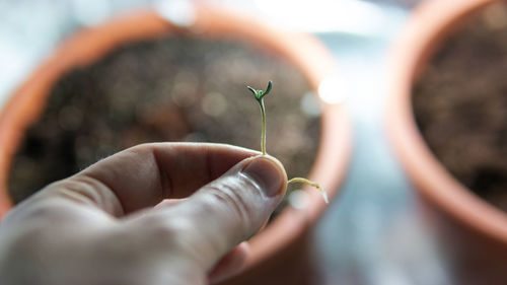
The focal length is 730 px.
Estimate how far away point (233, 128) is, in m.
0.41
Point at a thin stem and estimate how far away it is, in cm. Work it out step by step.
Location: (264, 127)
Opposite edges: (261, 98), (264, 154)
Size in the image = √((264 − 261)² + (154 − 98)²) = 56 px
Real size ≈ 2.2 cm
Distance from the camera = focal length × real size ÷ size in the image = 730 × 2.2 ÷ 56 = 28.7 cm
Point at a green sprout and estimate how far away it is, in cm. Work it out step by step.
Location: (263, 138)
Opposite edges: (248, 86), (326, 203)
Size in the image = √((326 − 248)² + (203 − 86)²) = 141 px
Real size ≈ 5.1 cm
Distance from the camera = focal length × real size ÷ size in the image = 730 × 5.1 ÷ 141 = 26.4 cm
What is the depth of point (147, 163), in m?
0.28
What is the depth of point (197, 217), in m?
0.23
